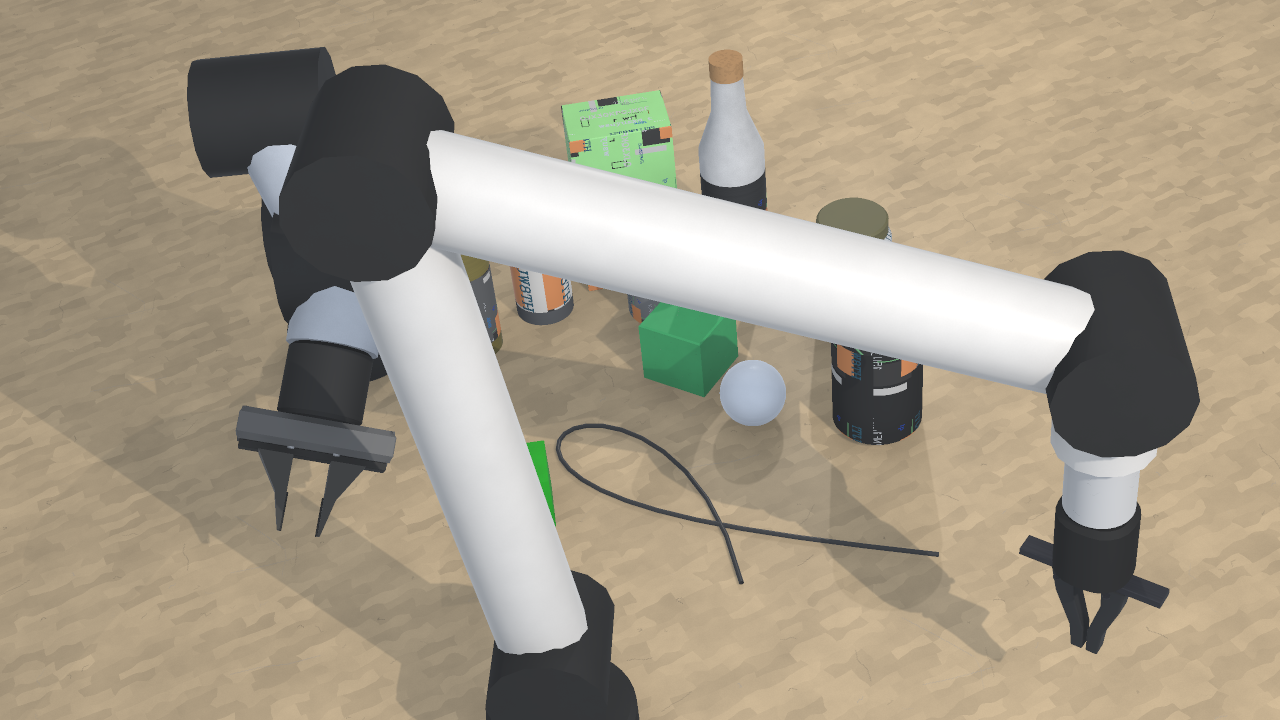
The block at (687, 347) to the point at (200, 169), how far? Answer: Looks like 0.67 metres.
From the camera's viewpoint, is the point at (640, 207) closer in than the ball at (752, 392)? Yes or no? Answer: Yes
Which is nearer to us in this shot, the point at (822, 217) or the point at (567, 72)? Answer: I'd say the point at (822, 217).
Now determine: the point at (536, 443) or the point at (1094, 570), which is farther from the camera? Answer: Probably the point at (536, 443).
